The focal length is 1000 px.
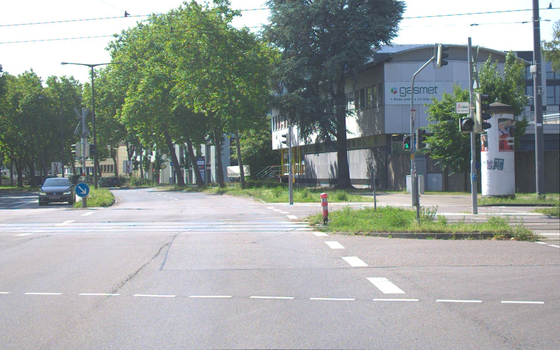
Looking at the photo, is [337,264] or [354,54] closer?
[337,264]

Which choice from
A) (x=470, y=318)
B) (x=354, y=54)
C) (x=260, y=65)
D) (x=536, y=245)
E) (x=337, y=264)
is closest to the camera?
(x=470, y=318)

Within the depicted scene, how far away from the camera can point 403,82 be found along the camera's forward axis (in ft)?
218

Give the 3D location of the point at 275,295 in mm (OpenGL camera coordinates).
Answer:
(-37, -1459, -11861)

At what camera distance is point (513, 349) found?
26.9 feet

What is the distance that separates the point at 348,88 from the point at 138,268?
5484 centimetres

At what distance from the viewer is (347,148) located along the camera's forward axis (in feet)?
223

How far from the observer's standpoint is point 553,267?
14633 millimetres

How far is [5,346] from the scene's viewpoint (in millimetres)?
8497

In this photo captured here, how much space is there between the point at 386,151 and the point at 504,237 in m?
51.3

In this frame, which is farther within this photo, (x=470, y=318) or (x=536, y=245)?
(x=536, y=245)

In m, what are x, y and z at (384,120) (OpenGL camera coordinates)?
(7.28, 3.49, -68.62)

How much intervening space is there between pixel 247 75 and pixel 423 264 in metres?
47.0

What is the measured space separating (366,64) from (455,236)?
154 feet

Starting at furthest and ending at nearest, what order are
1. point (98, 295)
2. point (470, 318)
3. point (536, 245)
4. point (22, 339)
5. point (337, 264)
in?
1. point (536, 245)
2. point (337, 264)
3. point (98, 295)
4. point (470, 318)
5. point (22, 339)

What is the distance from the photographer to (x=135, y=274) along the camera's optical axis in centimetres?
1415

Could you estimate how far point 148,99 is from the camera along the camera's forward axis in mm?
73557

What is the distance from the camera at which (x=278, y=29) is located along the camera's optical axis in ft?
220

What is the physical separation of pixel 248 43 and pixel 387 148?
46.6 ft

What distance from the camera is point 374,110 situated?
233 ft

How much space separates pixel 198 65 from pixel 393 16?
45.1 feet

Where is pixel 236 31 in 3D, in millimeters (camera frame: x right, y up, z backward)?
(-2577, 8567, -61442)

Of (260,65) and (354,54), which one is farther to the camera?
(354,54)
